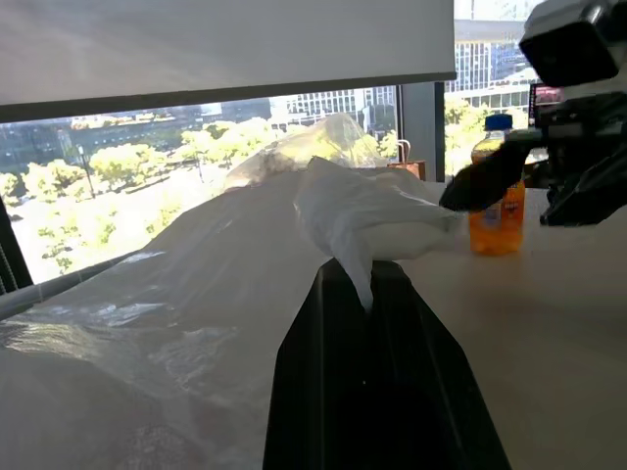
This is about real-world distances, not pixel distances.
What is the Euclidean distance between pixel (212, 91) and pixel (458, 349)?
0.810 m
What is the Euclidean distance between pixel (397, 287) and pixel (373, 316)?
0.008 m
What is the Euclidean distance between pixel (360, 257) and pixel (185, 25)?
0.794 m
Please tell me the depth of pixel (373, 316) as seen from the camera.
0.066 m
